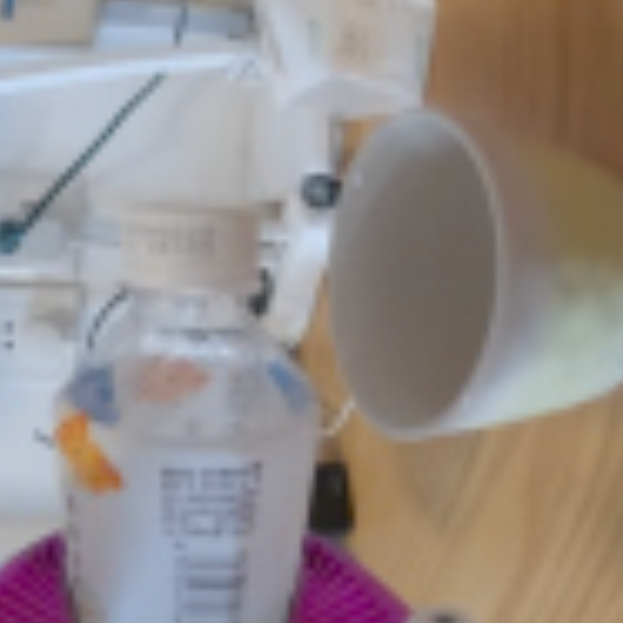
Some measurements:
Operator: how far away is the surface at (545, 150) from the camera in this shot
Robot: The camera is separated from the surface at (545, 150) by 14.8 cm.
Operator: Need the closer of the surface at (344, 331) and the surface at (519, 619) to the camera.
Robot: From the camera's viewpoint, the closer of the surface at (344, 331) and the surface at (519, 619) is the surface at (344, 331).
Operator: Which one is more distant from the lens: the surface at (566, 438) or the surface at (137, 103)?
Robot: Looking at the surface at (566, 438) and the surface at (137, 103), the one further back is the surface at (137, 103).
Operator: what depth is the surface at (552, 318) at
Robot: The camera sees the surface at (552, 318) at a depth of 13.1 cm.
Operator: How far back from the lens is the surface at (445, 271)?
Robot: The z-distance from the camera to the surface at (445, 271) is 18.7 cm.
Operator: Using depth, how far is the surface at (344, 331) from the surface at (519, 619)?
Robot: The surface at (344, 331) and the surface at (519, 619) are 15.4 cm apart.
Operator: Q: distance between the surface at (137, 103) and the surface at (545, 150)?
Robot: The real-world distance between the surface at (137, 103) and the surface at (545, 150) is approximately 32.4 cm.
Operator: What's the length of the vector from the surface at (552, 318) to the surface at (566, 438)?
Robot: The distance of the surface at (552, 318) from the surface at (566, 438) is about 9.7 cm.
